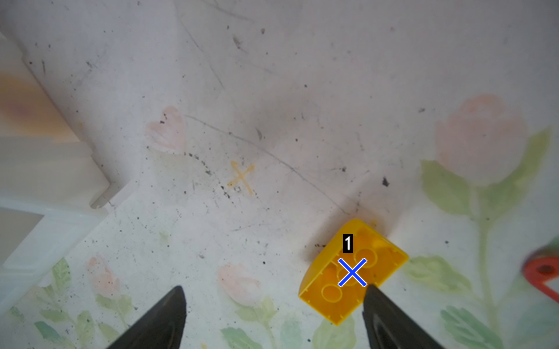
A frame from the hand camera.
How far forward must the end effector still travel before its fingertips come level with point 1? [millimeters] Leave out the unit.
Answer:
22
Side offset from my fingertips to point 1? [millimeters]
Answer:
49 to the right
